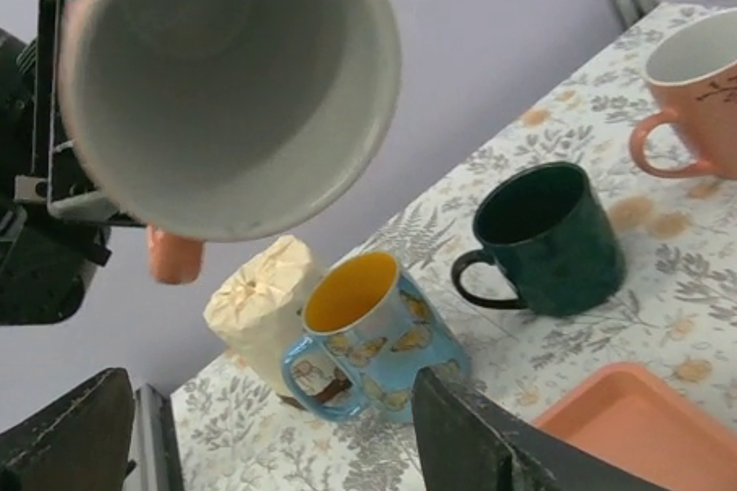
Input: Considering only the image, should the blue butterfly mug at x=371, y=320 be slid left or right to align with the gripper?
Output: Left
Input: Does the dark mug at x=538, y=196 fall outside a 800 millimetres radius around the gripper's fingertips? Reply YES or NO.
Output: NO
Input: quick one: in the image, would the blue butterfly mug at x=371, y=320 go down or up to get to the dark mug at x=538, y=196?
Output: Up
